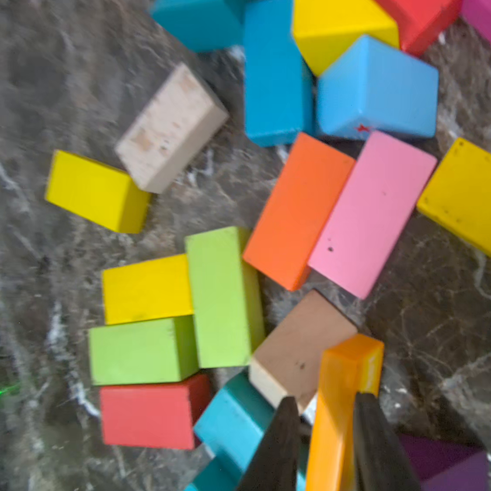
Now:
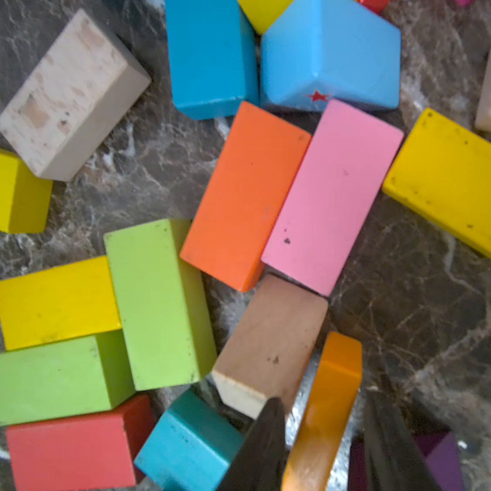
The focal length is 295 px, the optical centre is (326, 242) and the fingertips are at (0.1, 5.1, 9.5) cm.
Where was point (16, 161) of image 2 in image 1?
[127, 178]
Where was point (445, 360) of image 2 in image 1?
[473, 371]
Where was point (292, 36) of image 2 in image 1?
[343, 79]
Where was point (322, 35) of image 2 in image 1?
[367, 79]
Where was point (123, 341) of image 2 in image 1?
[193, 324]
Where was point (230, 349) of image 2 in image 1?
[268, 345]
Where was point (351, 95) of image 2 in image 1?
[391, 127]
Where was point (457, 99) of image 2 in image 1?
[490, 128]
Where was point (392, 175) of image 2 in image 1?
[425, 196]
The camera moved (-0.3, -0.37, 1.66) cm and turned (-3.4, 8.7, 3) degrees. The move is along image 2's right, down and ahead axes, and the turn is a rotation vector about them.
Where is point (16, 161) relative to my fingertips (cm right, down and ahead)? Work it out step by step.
Same point in image 1: (127, 178)
Lens distortion: small
With the camera's turn undone = (127, 178) rotated by (3.4, -8.7, -3) degrees = (46, 163)
Shift in x = 46 - 16 = 30 px
Pixels from centre = 46 - 326 = -280 px
Depth = (focal length * move right - pixels from centre * move ahead) / shift = (295 * (-0.3) - (-280) * 1.66) / 30 = (-88.5 - (-464.8)) / 30 = 376.3 / 30 = 12.5 cm
Right of the camera: about -13.2 cm
Down from the camera: about -3.2 cm
From the fingertips = (right, down, depth) - fingertips = (-13.2, -3.2, 12.5) - (0.1, 5.1, 9.5) = (-13.3, -8.3, 3.0) cm
Between the fingers? no
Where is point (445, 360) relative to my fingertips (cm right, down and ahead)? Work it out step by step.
Same point in image 1: (473, 371)
Lens distortion: small
With the camera's turn undone = (473, 371) rotated by (3.4, -8.7, -3) degrees = (424, 338)
Shift in y = 338 - 360 = -22 px
Pixels from centre = 338 - 242 = 96 px
Depth = (focal length * move down - pixels from centre * move ahead) / shift = (295 * (-0.37) - 96 * 1.66) / (-22) = (-109.15 - 159.36) / (-22) = -268.51 / (-22) = 12.2 cm
Right of the camera: about 4.9 cm
Down from the camera: about 4.6 cm
From the fingertips = (right, down, depth) - fingertips = (4.9, 4.6, 12.2) - (0.1, 5.1, 9.5) = (4.8, -0.5, 2.7) cm
Between the fingers? no
